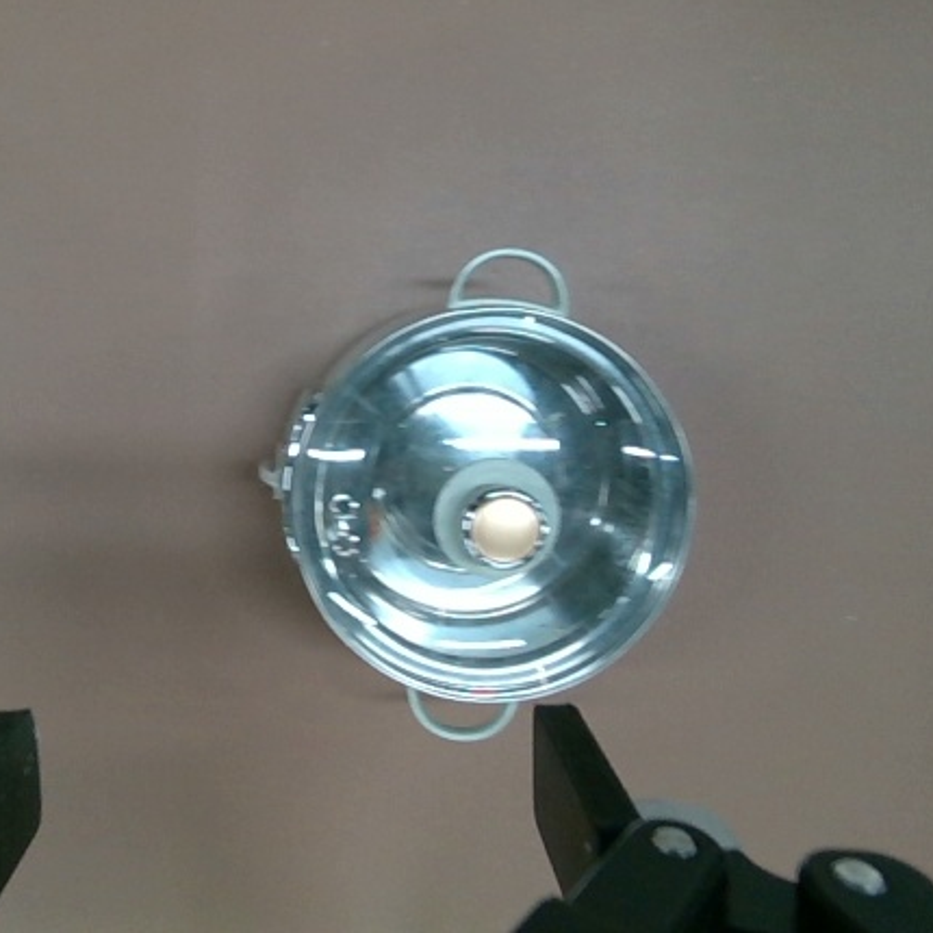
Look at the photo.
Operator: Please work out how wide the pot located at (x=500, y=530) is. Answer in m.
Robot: 0.243
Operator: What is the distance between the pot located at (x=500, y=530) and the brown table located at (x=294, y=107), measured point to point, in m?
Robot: 0.352
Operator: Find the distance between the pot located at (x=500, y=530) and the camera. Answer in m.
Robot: 0.452
